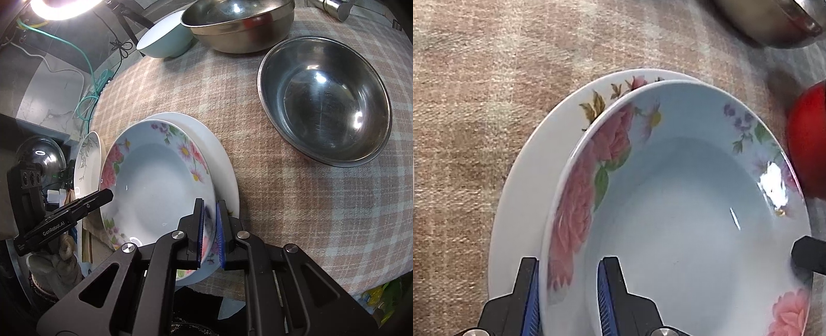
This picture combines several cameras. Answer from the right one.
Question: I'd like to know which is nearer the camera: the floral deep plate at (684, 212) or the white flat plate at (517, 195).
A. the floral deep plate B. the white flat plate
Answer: B

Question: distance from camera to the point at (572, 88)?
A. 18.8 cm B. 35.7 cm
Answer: A

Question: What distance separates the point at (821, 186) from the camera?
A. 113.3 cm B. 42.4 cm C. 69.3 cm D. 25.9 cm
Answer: D

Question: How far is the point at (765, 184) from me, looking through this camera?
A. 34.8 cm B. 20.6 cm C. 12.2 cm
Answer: B

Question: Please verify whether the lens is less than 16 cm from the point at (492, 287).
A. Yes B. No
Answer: A

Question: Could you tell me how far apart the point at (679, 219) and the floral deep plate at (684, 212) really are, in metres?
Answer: 0.005 m

